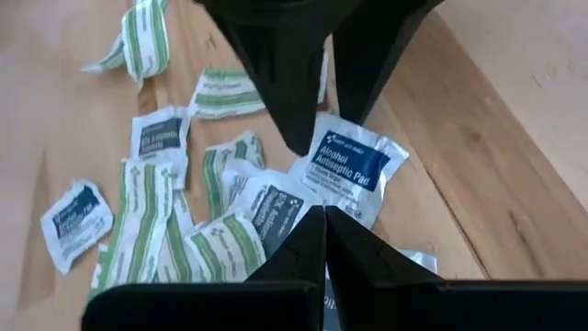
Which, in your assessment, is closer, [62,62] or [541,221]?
[541,221]

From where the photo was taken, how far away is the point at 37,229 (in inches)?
8.00

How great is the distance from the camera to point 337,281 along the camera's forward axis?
0.274 ft

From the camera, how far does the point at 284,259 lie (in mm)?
66

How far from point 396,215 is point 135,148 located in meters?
0.166

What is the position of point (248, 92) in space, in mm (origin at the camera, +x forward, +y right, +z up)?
(180, -30, 44)

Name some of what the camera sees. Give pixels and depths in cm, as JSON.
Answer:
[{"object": "towelette packet", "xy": [276, 207], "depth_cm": 15.1}]

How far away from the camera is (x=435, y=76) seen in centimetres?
14.7

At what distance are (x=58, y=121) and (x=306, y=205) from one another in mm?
217

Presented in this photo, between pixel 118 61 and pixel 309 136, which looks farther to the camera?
pixel 118 61

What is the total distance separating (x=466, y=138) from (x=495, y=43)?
0.168 feet

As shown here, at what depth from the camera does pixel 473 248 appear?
0.121 meters

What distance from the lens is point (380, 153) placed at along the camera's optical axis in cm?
14.2

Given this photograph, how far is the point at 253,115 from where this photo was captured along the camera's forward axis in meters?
0.176

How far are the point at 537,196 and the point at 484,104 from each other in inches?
1.77

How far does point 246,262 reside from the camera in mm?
146

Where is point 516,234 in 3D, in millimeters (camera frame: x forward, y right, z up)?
(117, 87, -28)

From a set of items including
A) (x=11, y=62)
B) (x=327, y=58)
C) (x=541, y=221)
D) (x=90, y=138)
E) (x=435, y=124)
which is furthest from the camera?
(x=11, y=62)
